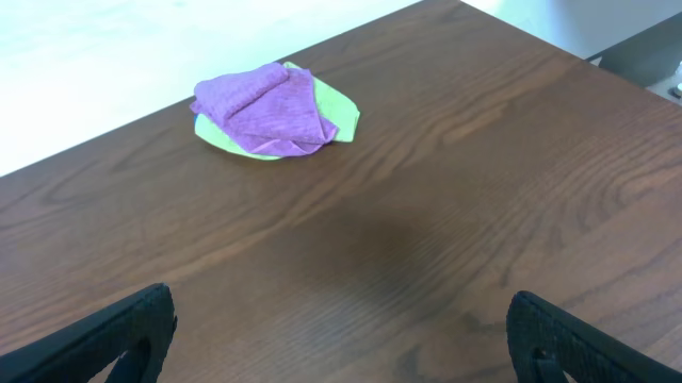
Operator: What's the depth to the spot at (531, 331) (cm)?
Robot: It's 8.4 centimeters away.
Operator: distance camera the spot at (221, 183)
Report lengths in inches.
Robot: Around 18.4 inches.
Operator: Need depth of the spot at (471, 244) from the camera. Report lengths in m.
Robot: Looks like 0.364 meters.
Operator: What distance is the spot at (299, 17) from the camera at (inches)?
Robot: That's 24.9 inches.
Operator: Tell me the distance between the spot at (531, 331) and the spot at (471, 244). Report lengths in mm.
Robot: I get 295 millimeters.
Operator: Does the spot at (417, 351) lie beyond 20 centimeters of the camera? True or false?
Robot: true
